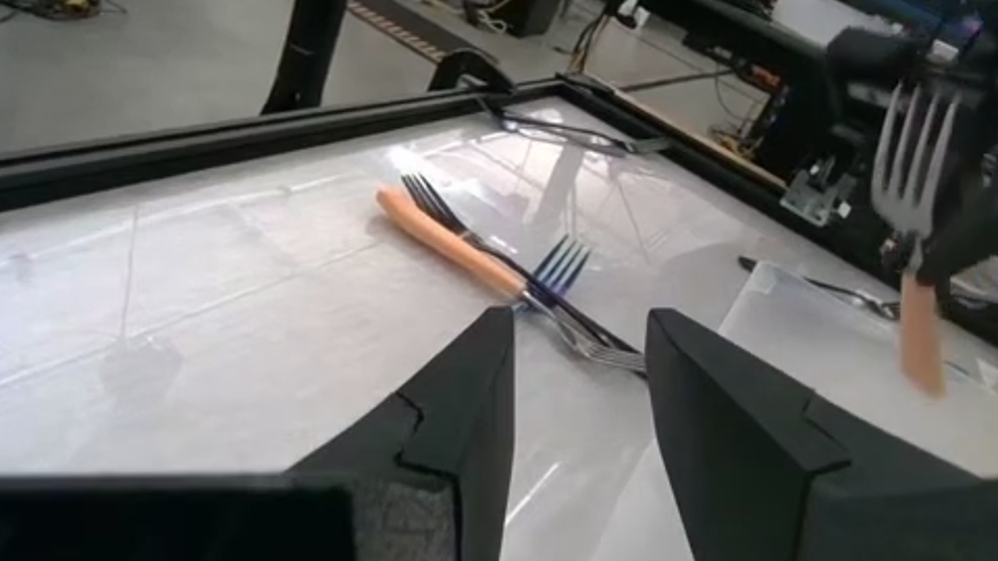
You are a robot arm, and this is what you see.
From the lens, the orange-handled silver fork at pixel column 915, row 225 is about 0.289 m away.
From the hand's current position, the orange-handled silver fork at pixel column 915, row 225 is to the right.
